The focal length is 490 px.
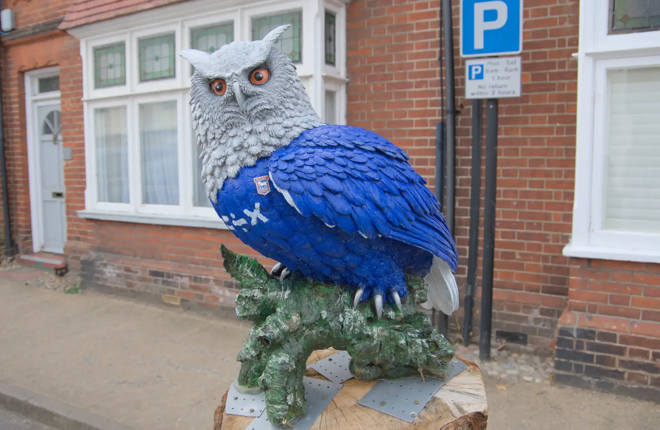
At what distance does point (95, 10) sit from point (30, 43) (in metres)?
1.90

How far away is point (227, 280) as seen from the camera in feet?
16.8

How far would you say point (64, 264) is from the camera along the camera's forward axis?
6.60 meters

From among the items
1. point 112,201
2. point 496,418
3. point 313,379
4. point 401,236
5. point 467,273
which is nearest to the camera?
point 401,236

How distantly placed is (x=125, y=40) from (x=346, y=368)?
4895 mm

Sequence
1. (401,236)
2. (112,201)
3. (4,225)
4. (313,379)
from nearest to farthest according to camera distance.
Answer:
1. (401,236)
2. (313,379)
3. (112,201)
4. (4,225)

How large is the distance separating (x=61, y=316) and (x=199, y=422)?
293 centimetres

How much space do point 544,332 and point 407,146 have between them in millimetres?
1934

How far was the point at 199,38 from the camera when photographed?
5.09 metres

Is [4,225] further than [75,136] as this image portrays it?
Yes

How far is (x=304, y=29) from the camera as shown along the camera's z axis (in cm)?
438

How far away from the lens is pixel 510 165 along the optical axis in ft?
13.1

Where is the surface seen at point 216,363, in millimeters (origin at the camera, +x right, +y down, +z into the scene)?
(-969, 1263, 4176)

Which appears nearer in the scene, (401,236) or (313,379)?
(401,236)

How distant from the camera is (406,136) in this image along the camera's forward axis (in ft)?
14.3

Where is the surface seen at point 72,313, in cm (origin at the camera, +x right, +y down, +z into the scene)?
(-287, 109, 546)

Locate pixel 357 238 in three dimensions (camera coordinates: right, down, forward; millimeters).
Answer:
(97, 86, 1755)

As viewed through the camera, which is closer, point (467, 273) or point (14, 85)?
point (467, 273)

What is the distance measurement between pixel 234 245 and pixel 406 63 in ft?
7.89

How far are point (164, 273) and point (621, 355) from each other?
176 inches

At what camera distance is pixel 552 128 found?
12.6ft

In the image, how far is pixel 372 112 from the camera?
14.8ft

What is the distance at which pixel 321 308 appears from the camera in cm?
186
